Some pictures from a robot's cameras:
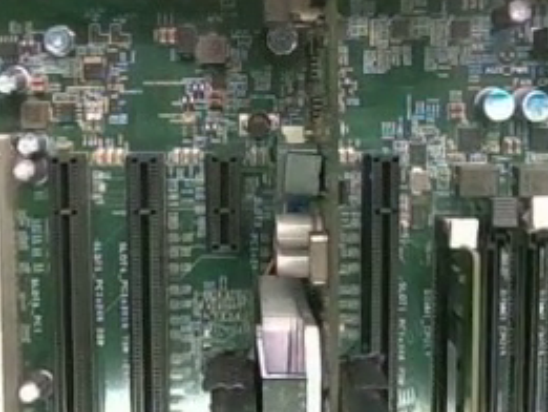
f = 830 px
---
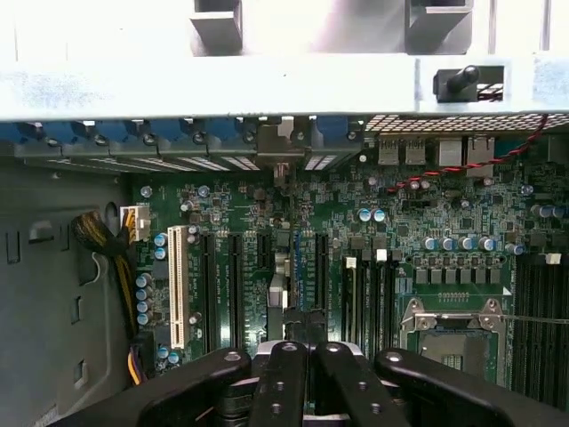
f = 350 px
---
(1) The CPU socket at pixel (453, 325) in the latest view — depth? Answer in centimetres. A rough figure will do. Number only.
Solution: 25
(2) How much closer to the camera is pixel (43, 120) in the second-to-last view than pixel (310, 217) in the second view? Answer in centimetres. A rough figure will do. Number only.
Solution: 3
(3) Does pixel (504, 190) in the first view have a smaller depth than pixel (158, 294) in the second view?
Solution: yes
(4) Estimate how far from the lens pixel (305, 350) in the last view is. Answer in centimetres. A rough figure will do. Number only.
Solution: 11
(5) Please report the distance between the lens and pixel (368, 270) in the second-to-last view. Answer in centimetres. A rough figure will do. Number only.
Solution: 22
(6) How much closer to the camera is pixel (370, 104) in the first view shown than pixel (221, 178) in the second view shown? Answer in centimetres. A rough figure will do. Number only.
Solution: 3
